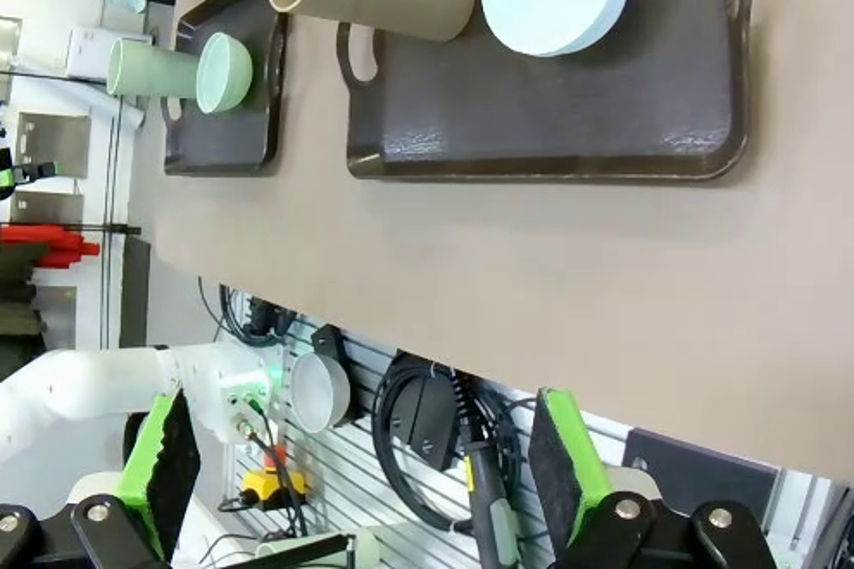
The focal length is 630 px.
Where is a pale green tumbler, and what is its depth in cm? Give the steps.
Pixel: (144, 69)
Edge pixels: (151, 95), (154, 46)
Apparent span = sqrt((154 - 151)^2 + (95 - 46)^2) = 49 px
Physical span ≈ 7.3 cm
Depth = focal length * physical span / apparent span = 630 * 7.3 / 49 = 93.9 cm
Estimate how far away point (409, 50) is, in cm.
58.1
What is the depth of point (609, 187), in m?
0.409
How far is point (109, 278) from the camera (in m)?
4.286
